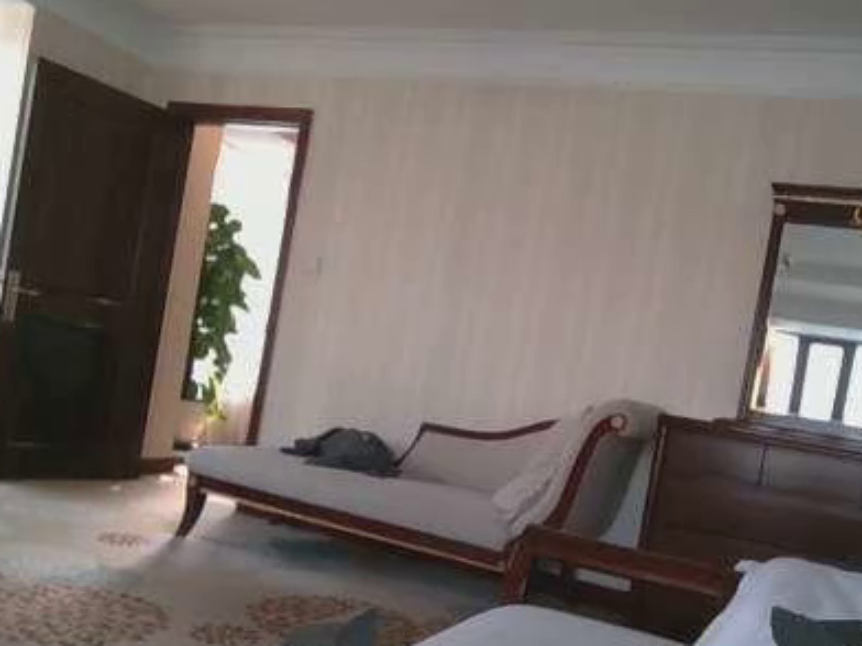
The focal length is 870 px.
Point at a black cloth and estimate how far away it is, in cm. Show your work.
Location: (346, 449)
Opposite edges: (297, 440), (394, 457)
Size in the image = sqrt((394 - 297)^2 + (457 - 440)^2) = 98 px
Physical size: about 47.6 cm
Depth = focal length * physical size / size in the image = 870 * 47.6 / 98 = 422.6 cm
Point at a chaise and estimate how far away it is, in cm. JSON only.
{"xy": [509, 497], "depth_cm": 340.0}
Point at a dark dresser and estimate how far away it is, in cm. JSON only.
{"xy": [737, 491], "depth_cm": 317.6}
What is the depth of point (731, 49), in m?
3.652
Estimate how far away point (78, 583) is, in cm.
279.6
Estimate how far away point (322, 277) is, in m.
4.349
